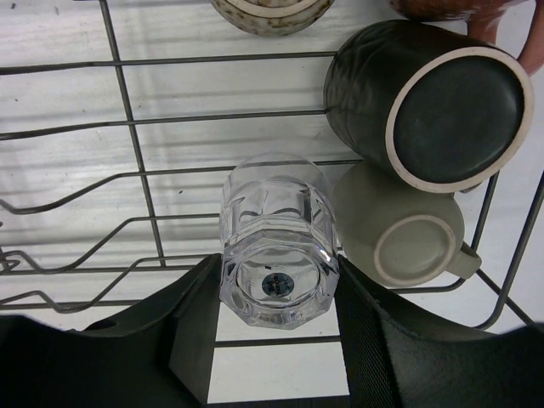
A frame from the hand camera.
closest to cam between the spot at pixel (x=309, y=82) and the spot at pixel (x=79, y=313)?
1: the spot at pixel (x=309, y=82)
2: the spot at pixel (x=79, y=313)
1: the spot at pixel (x=309, y=82)
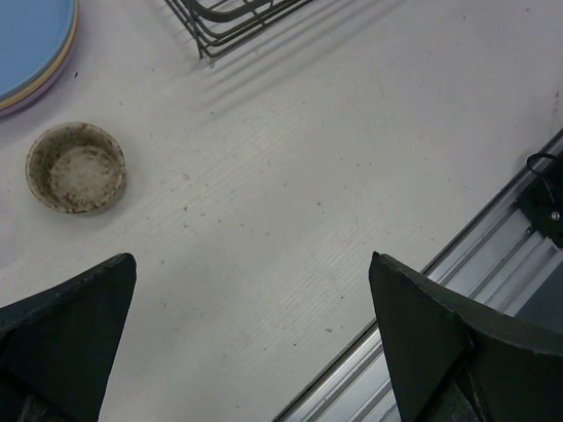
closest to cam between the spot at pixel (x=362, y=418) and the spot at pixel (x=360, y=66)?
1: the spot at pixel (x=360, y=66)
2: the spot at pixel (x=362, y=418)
2: the spot at pixel (x=362, y=418)
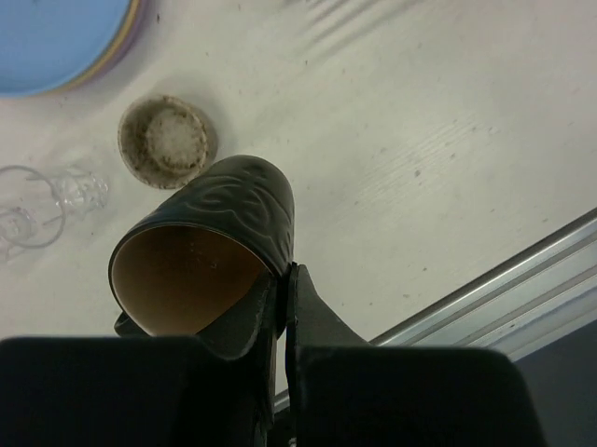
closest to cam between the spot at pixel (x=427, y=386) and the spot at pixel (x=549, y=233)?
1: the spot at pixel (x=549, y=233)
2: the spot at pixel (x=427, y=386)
2: the spot at pixel (x=427, y=386)
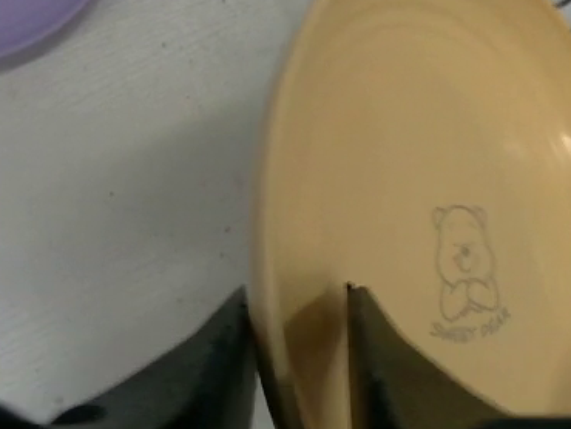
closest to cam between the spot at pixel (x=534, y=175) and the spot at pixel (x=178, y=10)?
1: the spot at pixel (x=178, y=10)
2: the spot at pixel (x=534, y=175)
2: the spot at pixel (x=534, y=175)
